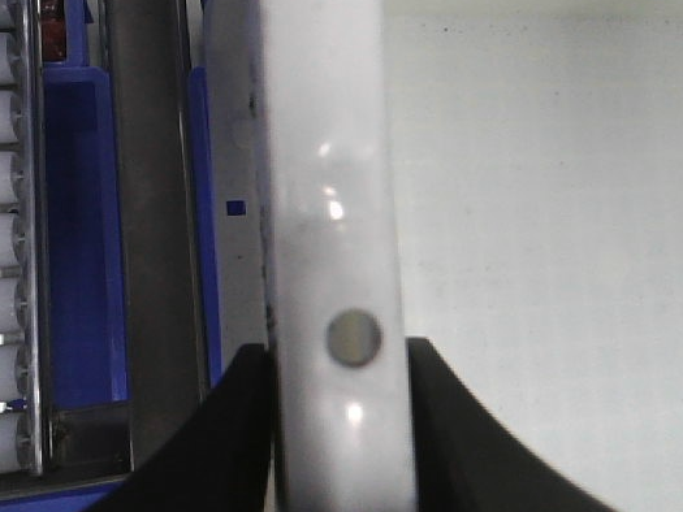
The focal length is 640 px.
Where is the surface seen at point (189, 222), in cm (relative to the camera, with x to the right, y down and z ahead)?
(-7.9, -1.7, 33.4)

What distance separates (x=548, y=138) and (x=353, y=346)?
0.806 feet

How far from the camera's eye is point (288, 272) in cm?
8.1

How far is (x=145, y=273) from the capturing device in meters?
0.322

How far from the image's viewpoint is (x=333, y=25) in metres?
0.084

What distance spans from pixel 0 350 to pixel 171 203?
109 millimetres

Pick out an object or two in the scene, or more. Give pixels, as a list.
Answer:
- bin (77, 241)

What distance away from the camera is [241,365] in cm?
10.6

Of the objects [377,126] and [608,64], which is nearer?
[377,126]

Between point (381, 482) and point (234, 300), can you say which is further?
point (234, 300)

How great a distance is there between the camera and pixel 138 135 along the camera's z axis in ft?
1.094

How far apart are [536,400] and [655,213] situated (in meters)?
0.108

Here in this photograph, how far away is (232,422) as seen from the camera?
0.088 m

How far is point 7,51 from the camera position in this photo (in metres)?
0.338

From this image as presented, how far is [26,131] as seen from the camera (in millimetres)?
341

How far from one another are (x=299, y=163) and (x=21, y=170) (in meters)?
0.308

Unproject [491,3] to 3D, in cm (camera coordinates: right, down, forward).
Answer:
(6.8, -11.5, 28.9)
